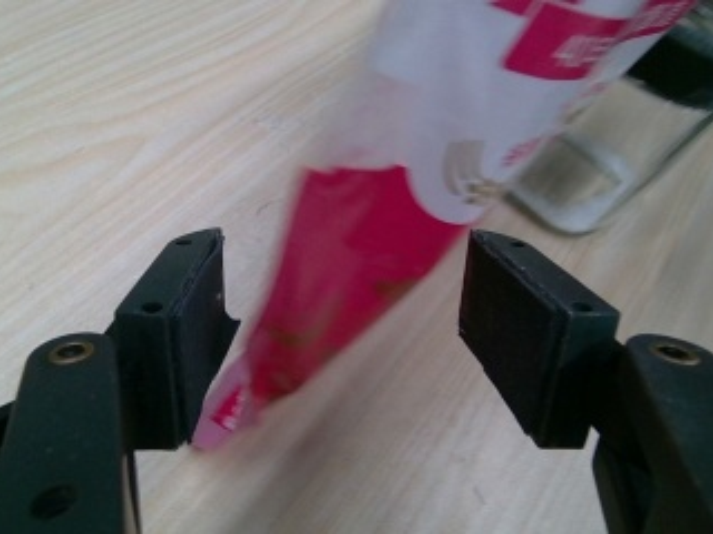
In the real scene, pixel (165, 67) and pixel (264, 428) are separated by 17 centimeters, point to point.
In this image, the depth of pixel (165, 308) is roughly 7 centimeters.
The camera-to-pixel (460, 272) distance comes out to 19 centimeters.
